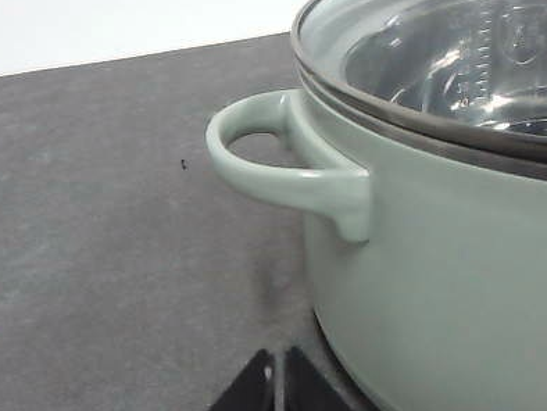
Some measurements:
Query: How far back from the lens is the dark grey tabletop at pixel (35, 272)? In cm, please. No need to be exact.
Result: 38 centimetres
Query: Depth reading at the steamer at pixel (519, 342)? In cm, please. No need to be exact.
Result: 16 centimetres
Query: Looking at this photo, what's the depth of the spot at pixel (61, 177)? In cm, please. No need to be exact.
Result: 49 centimetres
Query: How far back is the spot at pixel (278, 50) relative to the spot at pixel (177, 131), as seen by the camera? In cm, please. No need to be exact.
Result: 15 centimetres
